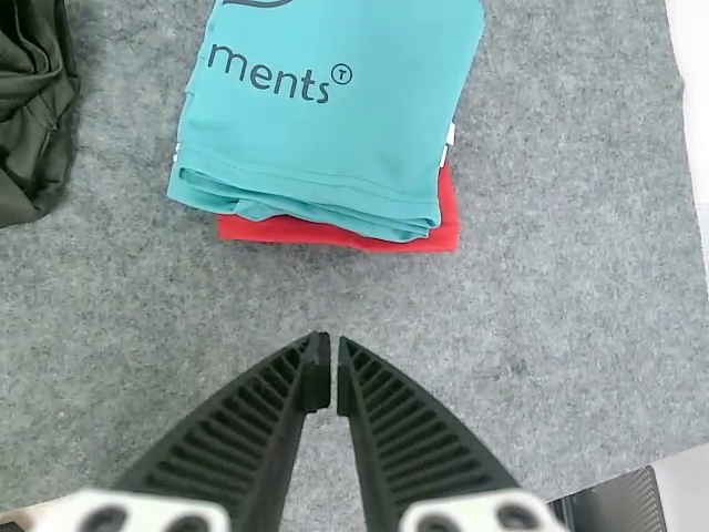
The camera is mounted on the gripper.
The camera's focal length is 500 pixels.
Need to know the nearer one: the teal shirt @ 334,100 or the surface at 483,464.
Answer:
The surface at 483,464.
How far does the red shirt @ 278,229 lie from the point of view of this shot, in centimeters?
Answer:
27.3 centimeters.
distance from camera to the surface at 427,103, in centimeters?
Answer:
28.5 centimeters.
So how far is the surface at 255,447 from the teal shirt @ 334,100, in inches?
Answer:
8.6 inches.
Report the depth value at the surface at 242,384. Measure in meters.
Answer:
0.109 meters.
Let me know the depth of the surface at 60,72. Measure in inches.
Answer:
10.3 inches.
